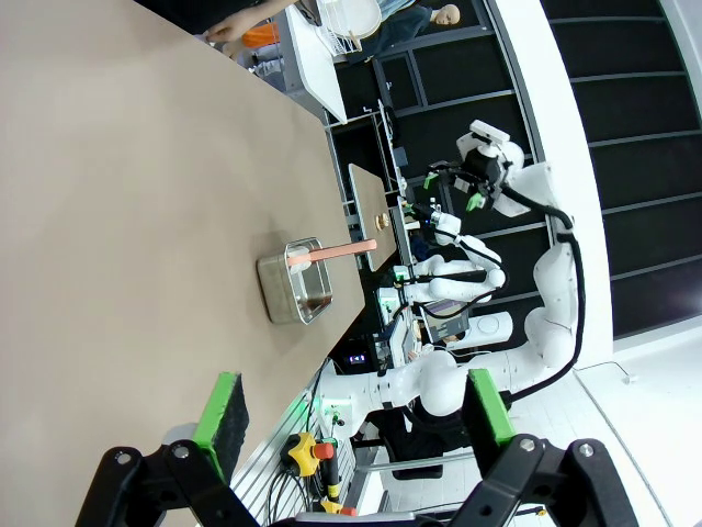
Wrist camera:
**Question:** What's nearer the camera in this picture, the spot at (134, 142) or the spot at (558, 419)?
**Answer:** The spot at (134, 142).

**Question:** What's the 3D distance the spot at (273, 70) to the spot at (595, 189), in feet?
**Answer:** 10.6 ft.

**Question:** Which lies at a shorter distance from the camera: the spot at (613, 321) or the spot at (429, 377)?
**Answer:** The spot at (429, 377).

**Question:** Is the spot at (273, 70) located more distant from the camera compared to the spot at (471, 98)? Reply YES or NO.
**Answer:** NO.

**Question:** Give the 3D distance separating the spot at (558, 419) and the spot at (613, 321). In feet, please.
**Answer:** 4.7 ft.

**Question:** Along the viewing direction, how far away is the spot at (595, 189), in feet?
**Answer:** 11.4 ft.

